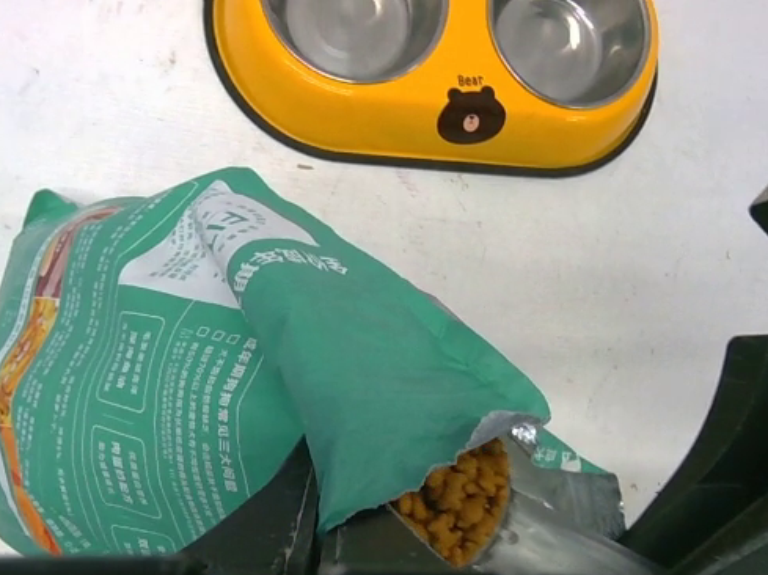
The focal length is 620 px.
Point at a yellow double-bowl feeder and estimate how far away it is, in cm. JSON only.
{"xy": [484, 82], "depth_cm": 45.7}
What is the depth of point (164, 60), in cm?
45.7
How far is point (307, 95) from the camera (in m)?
0.443
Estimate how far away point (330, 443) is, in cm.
10.8
